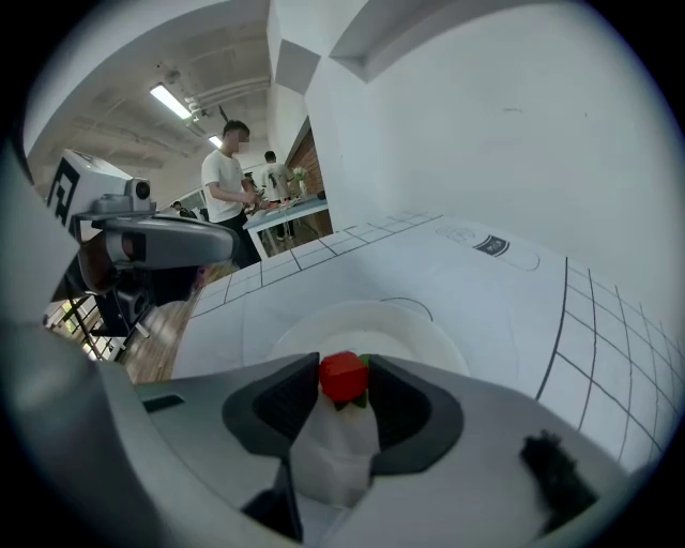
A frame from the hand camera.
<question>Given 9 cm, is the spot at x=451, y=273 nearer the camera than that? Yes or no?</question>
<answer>No.</answer>
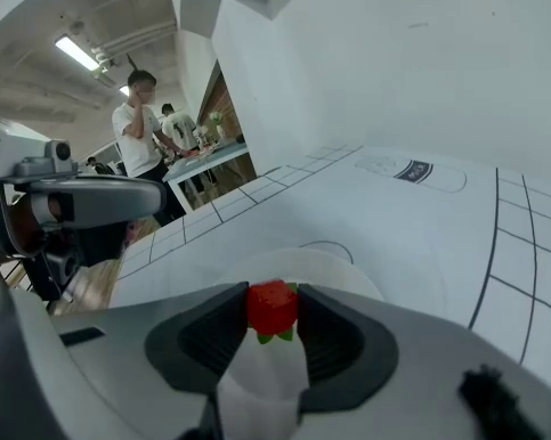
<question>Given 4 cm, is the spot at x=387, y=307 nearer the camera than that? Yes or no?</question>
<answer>No.</answer>
